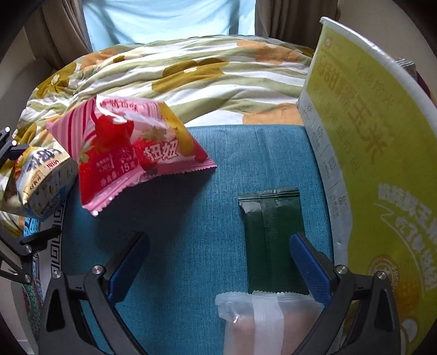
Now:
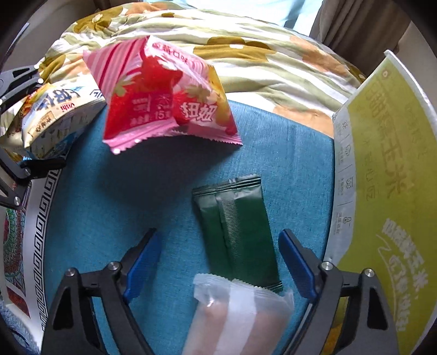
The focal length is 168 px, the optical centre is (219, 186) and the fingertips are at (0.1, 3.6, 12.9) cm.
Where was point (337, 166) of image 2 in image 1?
[316, 151]
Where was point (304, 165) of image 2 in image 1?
[282, 163]
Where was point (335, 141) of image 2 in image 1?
[306, 128]
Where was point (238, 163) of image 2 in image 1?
[217, 185]
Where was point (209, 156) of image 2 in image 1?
[189, 187]
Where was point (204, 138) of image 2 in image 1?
[176, 173]
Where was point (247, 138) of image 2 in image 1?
[219, 158]
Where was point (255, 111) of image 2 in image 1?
[220, 129]
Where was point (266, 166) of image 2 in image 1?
[245, 178]
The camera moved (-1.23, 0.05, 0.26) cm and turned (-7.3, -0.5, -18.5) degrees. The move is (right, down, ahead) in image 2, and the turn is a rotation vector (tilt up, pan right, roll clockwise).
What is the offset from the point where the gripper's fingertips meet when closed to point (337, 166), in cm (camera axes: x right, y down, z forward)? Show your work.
In image 1: (316, 151)
Lens distortion: too large to triangulate
Depth by eye: about 13.6 cm
Right of the camera: about 11.7 cm
Down from the camera: about -1.9 cm
From the fingertips = (right, down, depth) - fingertips = (11.7, -1.9, 13.6) - (0.1, 3.6, 12.9) = (11.6, -5.5, 0.7) cm
Would closing now pinch that exact spot? no
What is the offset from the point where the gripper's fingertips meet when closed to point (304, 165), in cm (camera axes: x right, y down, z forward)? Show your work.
In image 1: (282, 163)
Lens distortion: too large to triangulate
Depth by eye: about 14.2 cm
Right of the camera: about 7.9 cm
Down from the camera: about -2.0 cm
From the fingertips = (right, down, depth) - fingertips = (7.9, -2.0, 14.2) - (0.1, 3.6, 12.9) = (7.8, -5.6, 1.3) cm
Would closing now pinch that exact spot? no
